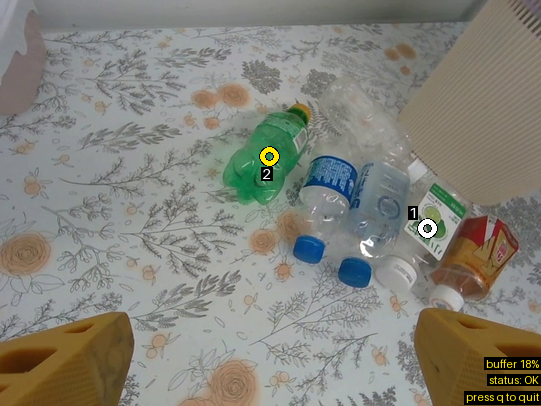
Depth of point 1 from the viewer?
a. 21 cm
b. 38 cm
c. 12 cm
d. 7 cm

b

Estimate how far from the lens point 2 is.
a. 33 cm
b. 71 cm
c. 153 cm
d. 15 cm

a

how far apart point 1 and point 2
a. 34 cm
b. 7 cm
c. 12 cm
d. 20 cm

d

